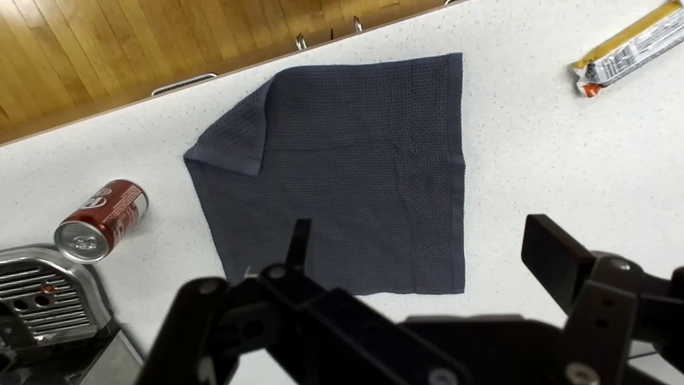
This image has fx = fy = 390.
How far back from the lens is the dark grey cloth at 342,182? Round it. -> 50 cm.
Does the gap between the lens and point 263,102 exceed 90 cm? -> No.
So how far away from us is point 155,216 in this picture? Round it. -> 52 cm.
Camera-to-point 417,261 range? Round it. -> 56 cm.
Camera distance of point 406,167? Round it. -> 49 cm.
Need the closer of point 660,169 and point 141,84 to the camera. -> Point 660,169.
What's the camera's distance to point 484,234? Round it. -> 55 cm.
